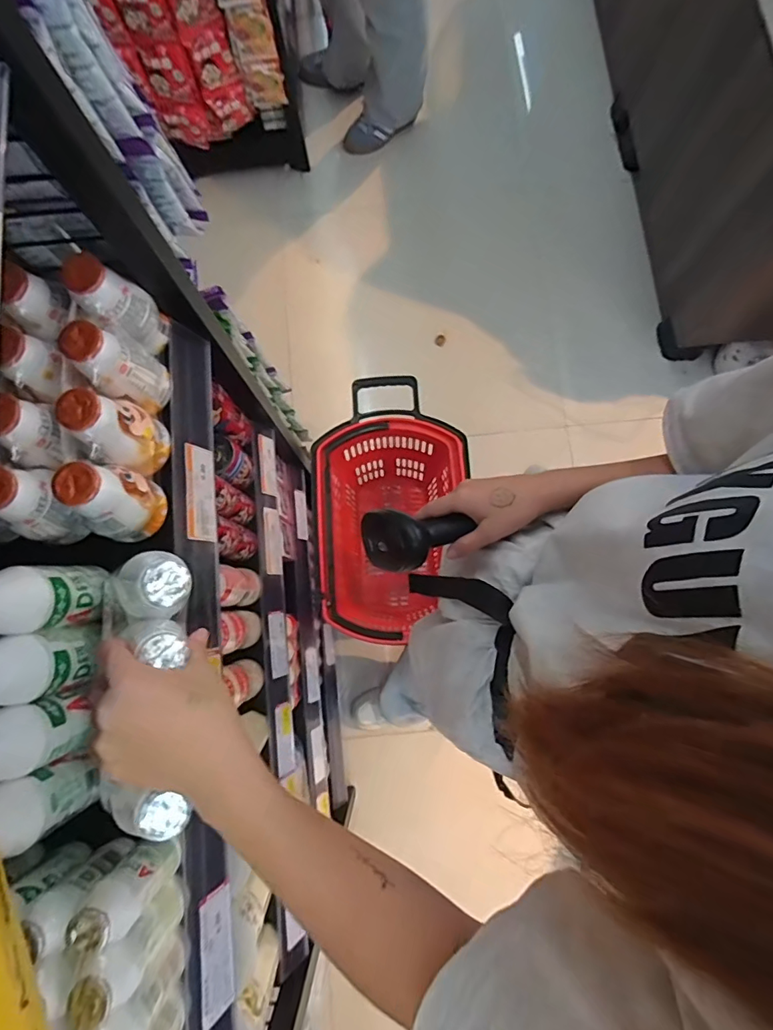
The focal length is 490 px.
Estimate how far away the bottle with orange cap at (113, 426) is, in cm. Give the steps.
Opposite edges: (55, 411), (171, 452)
True size ≈ 10.5 cm
Apparent size = √((171 - 55)² + (452 - 411)²) = 123 px
Distance from the camera = focal length × true size / apparent size = 490 × 10.5 / 123 = 41.8 cm
